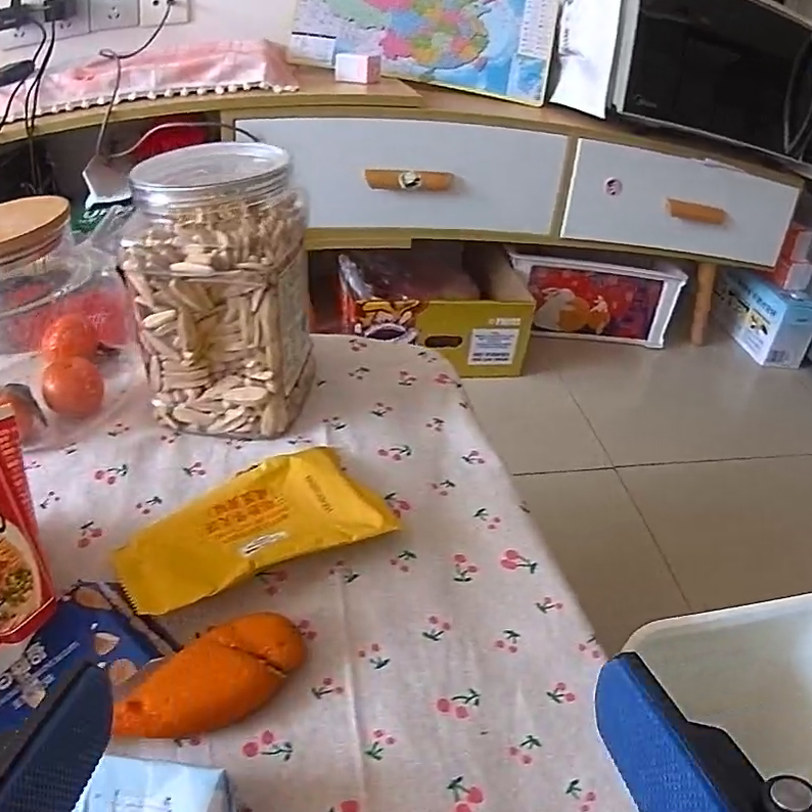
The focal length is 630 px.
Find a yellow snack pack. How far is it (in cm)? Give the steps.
Pixel: (284, 507)
Endpoints: (117, 572), (358, 484)
Apparent span = √((358 - 117)² + (572 - 484)²) = 257 px
True span ≈ 12.1 cm
Distance = focal length · true span / apparent span = 630 · 12.1 / 257 = 29.7 cm
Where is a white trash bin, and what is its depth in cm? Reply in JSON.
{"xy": [802, 683], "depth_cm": 37.7}
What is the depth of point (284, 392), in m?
0.343
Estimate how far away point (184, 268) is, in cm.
28.0
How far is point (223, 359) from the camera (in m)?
0.328
